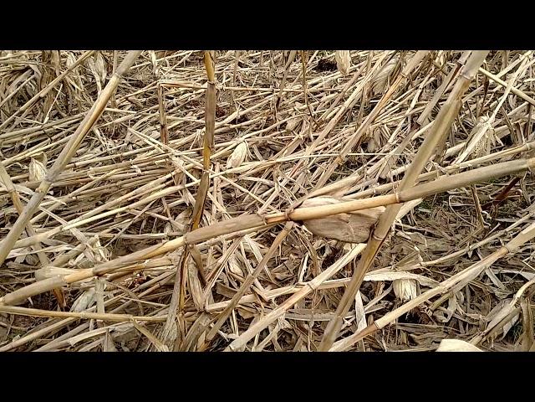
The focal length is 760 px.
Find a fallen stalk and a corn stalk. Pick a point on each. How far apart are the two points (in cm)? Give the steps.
Fallen stalk: at (405, 187), depth: about 150.5 cm
Corn stalk: at (198, 202), depth: about 201.4 cm
Difference in the image plane: about 45.7 cm
Depth difference = 201.4 - 150.5 = 50.9 cm
Total distance = sqrt(difference in the image plane^2 + depth difference^2) = sqrt(45.7^2 + 50.9^2) = 68.4 cm
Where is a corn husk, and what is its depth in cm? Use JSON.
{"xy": [342, 222], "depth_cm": 160.7}
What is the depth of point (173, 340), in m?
2.142
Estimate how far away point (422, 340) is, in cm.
245.1
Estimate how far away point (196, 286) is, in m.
2.186
